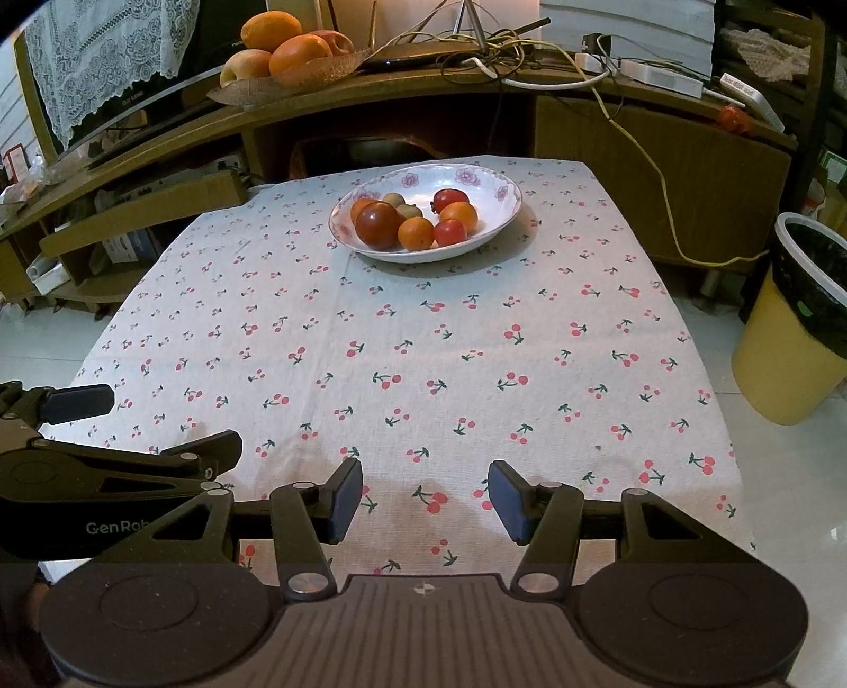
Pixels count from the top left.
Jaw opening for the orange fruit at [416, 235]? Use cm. 3
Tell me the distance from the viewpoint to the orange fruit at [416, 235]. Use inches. 12
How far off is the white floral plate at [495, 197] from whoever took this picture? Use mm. 358
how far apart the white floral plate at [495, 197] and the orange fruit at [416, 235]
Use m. 0.11
